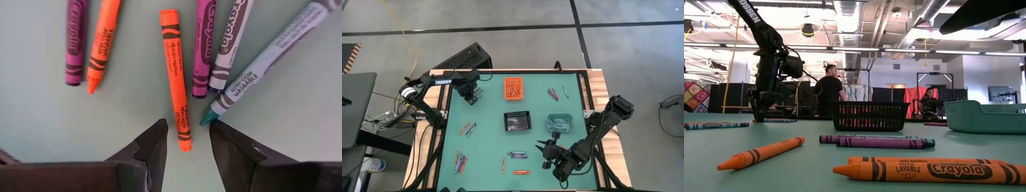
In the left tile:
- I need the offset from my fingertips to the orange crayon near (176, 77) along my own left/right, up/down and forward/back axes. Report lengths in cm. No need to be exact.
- Left: 1 cm / up: 3 cm / back: 1 cm
